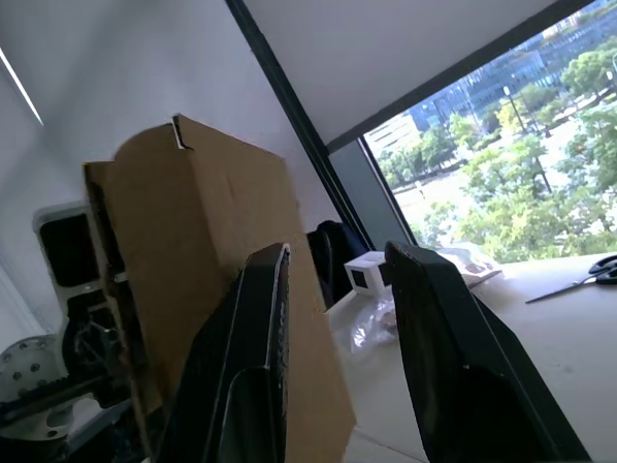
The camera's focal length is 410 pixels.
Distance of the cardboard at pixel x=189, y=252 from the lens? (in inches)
It's 3.6 inches away.

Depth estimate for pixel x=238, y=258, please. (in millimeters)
That's 100 millimeters.

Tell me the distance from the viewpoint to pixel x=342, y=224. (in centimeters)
Around 93.5 centimeters.

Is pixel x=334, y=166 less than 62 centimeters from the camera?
No.

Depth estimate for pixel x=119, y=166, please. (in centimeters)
The depth is 9.7 centimeters.

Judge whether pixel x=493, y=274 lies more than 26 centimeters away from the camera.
Yes.

